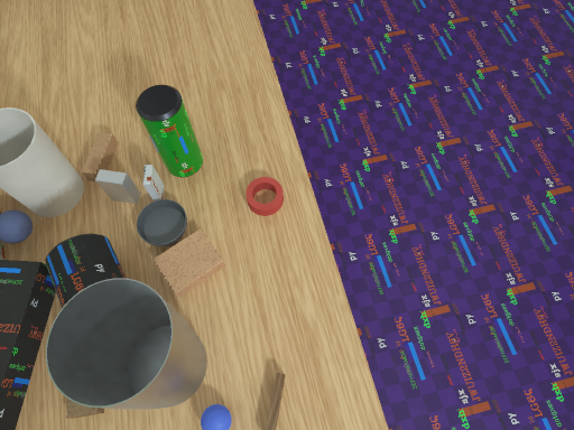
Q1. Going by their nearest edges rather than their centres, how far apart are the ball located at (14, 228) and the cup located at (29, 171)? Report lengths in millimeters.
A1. 8

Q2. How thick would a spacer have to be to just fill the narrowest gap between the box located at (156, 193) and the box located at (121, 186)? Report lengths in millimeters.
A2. 22

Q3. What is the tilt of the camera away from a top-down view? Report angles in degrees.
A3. 25

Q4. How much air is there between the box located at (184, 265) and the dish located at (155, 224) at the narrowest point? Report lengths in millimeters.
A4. 6

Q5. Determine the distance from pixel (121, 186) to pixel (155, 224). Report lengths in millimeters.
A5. 65

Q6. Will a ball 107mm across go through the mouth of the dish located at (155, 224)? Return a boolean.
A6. False

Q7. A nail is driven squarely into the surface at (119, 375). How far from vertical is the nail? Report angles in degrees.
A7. 87

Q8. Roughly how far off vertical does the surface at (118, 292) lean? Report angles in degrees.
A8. 0

